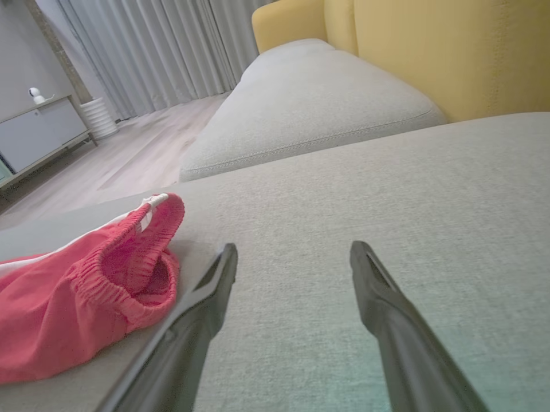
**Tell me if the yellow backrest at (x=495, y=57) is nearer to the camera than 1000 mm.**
Yep

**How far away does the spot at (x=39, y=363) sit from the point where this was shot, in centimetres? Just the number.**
16.0

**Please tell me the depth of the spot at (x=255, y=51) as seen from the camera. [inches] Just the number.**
130.7

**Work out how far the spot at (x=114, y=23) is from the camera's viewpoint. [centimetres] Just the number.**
326.9

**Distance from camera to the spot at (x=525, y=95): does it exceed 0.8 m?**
Nope

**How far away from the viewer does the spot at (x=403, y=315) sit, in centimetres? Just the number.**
6.9

